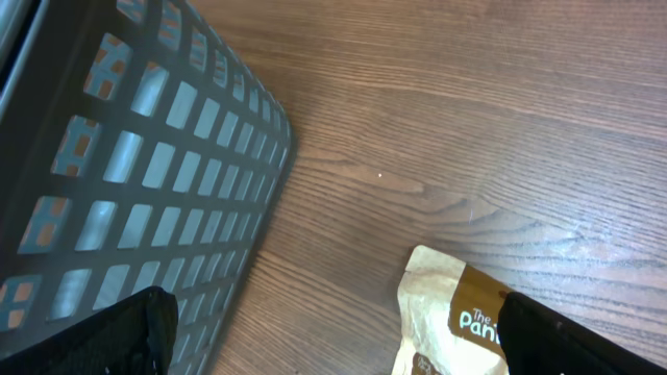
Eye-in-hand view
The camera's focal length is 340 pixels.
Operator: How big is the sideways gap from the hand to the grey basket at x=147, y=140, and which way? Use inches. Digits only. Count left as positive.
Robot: 3.8
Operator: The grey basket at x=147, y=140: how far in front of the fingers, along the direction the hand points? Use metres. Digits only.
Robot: 0.096
